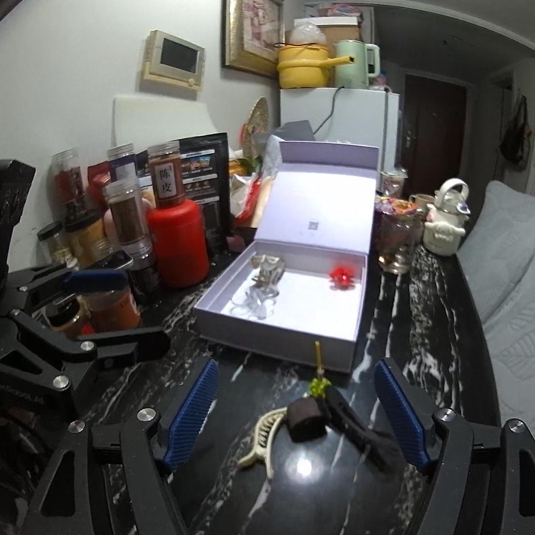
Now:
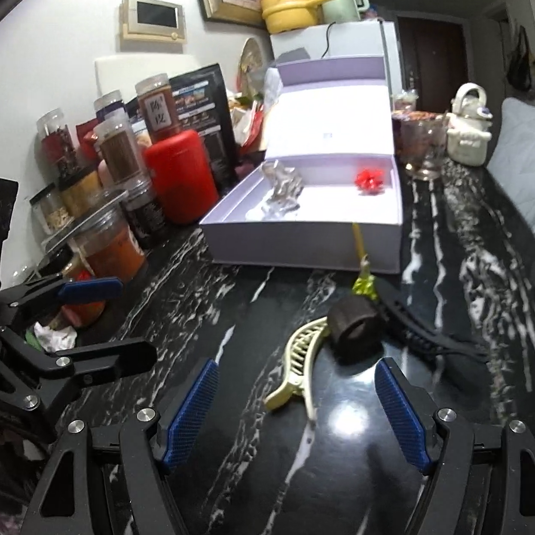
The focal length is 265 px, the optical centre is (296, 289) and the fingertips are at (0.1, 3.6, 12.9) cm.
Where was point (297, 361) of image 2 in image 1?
[262, 436]
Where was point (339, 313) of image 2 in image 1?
[294, 410]
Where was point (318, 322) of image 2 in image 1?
[280, 410]
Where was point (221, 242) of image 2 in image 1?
[208, 322]
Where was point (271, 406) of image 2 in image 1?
[241, 465]
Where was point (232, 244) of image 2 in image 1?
[218, 327]
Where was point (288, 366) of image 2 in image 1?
[256, 440]
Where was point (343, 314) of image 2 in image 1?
[298, 411]
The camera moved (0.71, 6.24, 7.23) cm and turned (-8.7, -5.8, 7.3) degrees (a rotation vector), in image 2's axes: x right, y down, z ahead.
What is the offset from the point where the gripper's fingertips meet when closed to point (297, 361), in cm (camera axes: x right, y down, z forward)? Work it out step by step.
Same point in image 1: (262, 436)
Lens distortion: too large to triangulate
Depth: about 18.7 cm
Right of the camera = (x - centre x) * depth / focal length = (297 - 296) * 18.7 / 265 = 0.1 cm
Down from the camera = (y - centre y) * depth / focal length = (361 - 289) * 18.7 / 265 = 5.1 cm
Offset = (right, down, depth) - fingertips = (0.1, 5.1, 18.7) - (0.1, 3.6, 12.9) = (0.0, 1.5, 5.8) cm
Would the fingertips close on that exact spot? no
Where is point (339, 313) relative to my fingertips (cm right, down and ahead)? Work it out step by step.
Same point in image 1: (294, 410)
Lens distortion: too large to triangulate
Depth: about 18.6 cm
Right of the camera = (x - centre x) * depth / focal length = (339 - 296) * 18.6 / 265 = 3.0 cm
Down from the camera = (y - centre y) * depth / focal length = (313 - 289) * 18.6 / 265 = 1.7 cm
Offset = (right, down, depth) - fingertips = (3.0, 1.7, 18.6) - (0.1, 3.6, 12.9) = (2.9, -1.9, 5.7) cm
Would the fingertips close on that exact spot? no
